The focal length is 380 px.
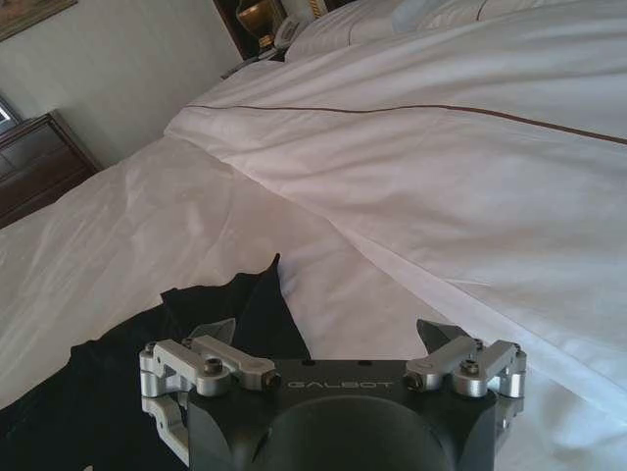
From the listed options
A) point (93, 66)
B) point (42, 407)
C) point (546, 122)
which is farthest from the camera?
point (93, 66)

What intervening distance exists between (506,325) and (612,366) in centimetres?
6.3

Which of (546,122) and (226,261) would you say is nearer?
(546,122)

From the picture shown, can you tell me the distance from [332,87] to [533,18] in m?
0.317

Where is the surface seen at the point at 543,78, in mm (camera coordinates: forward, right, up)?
(390, 240, 164)

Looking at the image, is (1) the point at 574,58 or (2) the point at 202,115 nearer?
(1) the point at 574,58

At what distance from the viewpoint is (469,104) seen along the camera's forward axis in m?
0.414

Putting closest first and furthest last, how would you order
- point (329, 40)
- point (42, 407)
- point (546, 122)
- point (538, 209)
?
1. point (538, 209)
2. point (546, 122)
3. point (42, 407)
4. point (329, 40)

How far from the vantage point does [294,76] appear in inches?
34.41

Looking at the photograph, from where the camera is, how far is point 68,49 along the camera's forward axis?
2836 millimetres

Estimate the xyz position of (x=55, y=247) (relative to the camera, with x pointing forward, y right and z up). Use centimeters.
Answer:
(94.6, -63.2, -2.3)

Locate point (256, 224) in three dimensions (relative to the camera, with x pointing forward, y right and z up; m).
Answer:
(0.599, -0.083, 0.022)

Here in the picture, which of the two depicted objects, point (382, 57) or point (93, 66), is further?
point (93, 66)

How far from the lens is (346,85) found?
648 millimetres

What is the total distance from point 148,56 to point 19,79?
3.036ft

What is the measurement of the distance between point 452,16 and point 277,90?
1.376 feet

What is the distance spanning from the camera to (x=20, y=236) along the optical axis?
118.9 cm

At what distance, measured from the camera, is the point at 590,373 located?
236 mm

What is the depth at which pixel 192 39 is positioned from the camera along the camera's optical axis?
3196 millimetres

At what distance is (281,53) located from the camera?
191.8 centimetres

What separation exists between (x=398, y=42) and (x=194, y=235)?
0.475m

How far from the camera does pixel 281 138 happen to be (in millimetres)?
683

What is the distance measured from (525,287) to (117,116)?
3.490m
